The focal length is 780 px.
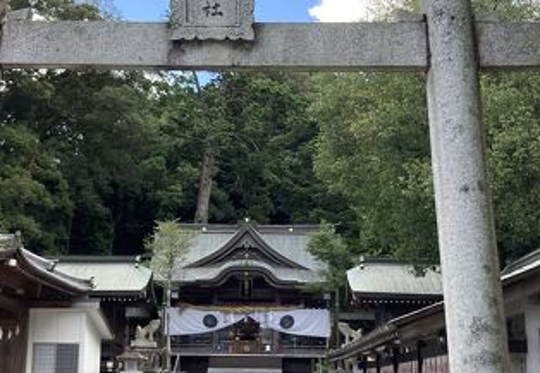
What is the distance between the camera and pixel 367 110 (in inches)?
843

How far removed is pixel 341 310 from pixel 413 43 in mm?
25725

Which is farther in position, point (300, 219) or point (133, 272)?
point (300, 219)

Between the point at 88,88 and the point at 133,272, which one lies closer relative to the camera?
the point at 133,272

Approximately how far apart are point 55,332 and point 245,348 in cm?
1193

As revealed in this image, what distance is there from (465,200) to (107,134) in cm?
4005

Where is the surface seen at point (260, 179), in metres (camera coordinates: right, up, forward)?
(-0.69, 0.47, 55.38)

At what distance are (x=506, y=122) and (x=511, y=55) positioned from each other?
38.4 ft

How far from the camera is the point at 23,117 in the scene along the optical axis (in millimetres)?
42314

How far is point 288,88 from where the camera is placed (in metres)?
58.6

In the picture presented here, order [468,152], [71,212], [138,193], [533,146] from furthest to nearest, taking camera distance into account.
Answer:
[138,193] > [71,212] > [533,146] > [468,152]

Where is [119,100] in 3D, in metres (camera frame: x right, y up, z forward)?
(-8.29, 4.72, 42.85)

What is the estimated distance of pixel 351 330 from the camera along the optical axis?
3183 cm

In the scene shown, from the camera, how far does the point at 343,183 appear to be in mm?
22305

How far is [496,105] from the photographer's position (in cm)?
1804

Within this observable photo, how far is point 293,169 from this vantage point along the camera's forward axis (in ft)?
182

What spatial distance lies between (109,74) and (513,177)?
31453 millimetres

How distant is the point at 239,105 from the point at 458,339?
51665mm

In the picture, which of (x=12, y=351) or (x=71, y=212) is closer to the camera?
(x=12, y=351)

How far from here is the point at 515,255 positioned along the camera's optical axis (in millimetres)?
21267

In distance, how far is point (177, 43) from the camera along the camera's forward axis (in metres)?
6.25

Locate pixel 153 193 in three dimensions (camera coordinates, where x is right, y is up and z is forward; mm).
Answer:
(-7606, -459, 50826)

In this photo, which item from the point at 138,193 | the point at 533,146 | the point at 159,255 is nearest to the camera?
the point at 533,146
